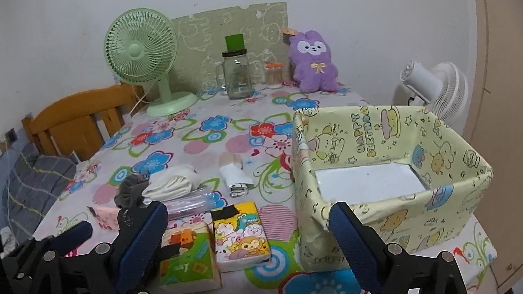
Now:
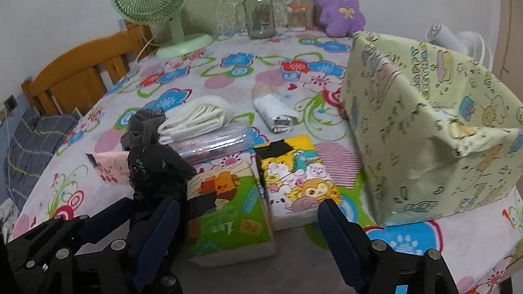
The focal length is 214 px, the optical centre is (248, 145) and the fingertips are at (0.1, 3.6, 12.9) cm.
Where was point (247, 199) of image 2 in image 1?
[200, 249]
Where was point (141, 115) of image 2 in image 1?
[130, 181]
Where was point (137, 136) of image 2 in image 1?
[126, 198]
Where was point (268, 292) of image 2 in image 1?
out of view
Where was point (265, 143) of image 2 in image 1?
[221, 206]
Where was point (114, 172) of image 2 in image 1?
[109, 222]
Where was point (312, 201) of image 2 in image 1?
[245, 253]
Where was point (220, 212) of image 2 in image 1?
[181, 257]
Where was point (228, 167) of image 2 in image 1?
[191, 225]
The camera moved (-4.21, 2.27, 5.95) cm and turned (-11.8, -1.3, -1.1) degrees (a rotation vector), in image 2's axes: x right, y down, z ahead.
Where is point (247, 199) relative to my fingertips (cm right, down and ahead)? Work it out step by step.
In image 1: (200, 249)
Lens distortion: too large to triangulate
Estimated depth: about 13.8 cm
Right of the camera = (x - centre x) * depth / focal length = (247 - 248) * 13.8 / 214 = -0.1 cm
Down from the camera = (y - centre y) * depth / focal length = (199 - 145) * 13.8 / 214 = 3.5 cm
Offset = (right, down, depth) - fingertips = (-0.1, 3.5, 13.8) - (0.1, 3.6, 12.9) = (-0.2, -0.1, 0.9) cm
Between the fingers? maybe
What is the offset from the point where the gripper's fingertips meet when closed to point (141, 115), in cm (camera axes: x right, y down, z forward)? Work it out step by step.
In image 1: (130, 181)
Lens distortion: too large to triangulate
Estimated depth: about 19.5 cm
Right of the camera: about -10.7 cm
Down from the camera: about -3.0 cm
Offset = (right, down, depth) - fingertips = (-10.7, -3.0, 19.5) - (0.1, 3.6, 12.9) = (-10.8, -6.6, 6.6) cm
Between the fingers? no
